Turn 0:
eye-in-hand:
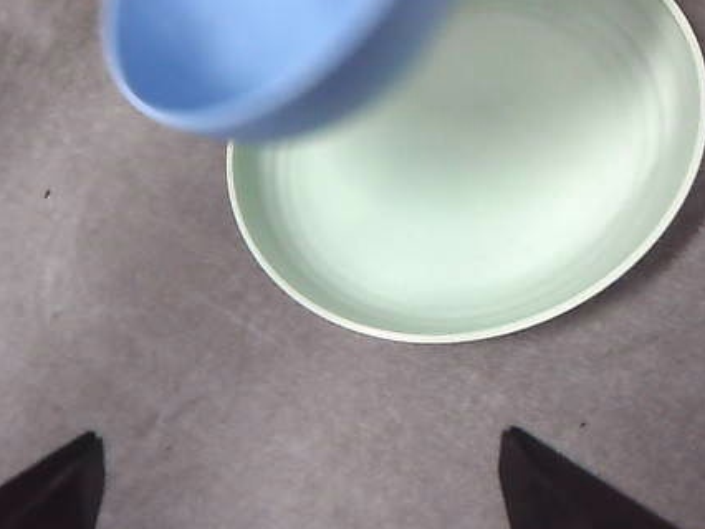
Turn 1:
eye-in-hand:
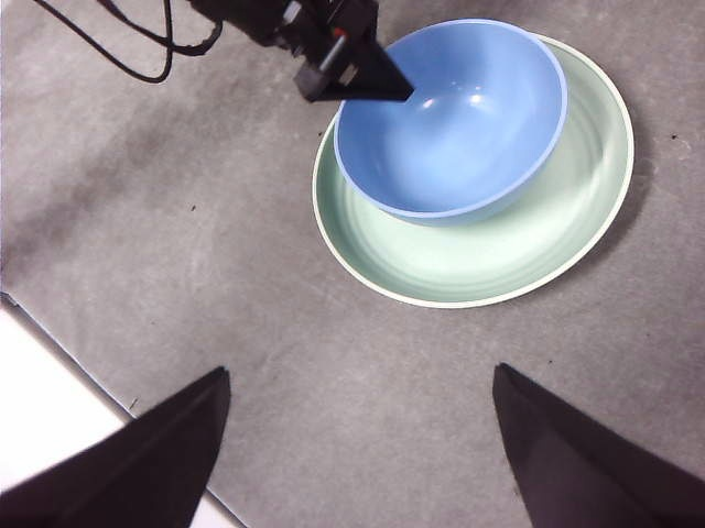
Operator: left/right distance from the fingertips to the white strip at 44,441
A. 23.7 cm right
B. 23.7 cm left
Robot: B. 23.7 cm left
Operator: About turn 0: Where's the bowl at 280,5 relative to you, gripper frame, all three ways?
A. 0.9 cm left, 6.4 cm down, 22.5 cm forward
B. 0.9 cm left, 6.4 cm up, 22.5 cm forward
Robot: B. 0.9 cm left, 6.4 cm up, 22.5 cm forward
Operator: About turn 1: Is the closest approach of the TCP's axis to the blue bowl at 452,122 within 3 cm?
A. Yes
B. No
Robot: B. No
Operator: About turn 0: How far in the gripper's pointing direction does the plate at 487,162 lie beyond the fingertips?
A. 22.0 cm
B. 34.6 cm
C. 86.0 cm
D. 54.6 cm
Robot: A. 22.0 cm
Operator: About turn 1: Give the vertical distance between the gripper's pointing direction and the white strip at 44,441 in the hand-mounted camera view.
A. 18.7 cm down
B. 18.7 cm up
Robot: A. 18.7 cm down
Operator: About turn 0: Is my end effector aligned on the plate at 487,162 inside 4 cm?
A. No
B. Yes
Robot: A. No
